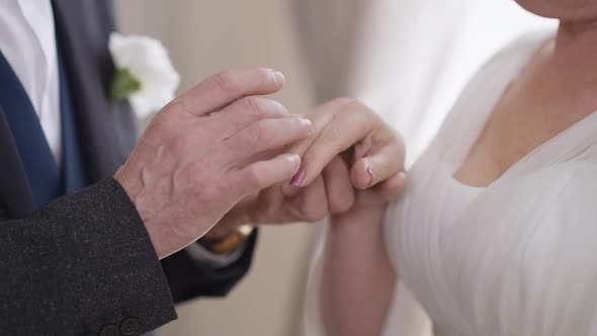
Prompt: Could a parallel gripper set to 0.19 meters close around the white boutonniere flower located at (142, 73)?
A: Yes B: No
Response: A

Prompt: What is the depth value of the white boutonniere flower located at (142, 73)?
A: 1.327 meters B: 0.923 meters
Response: B

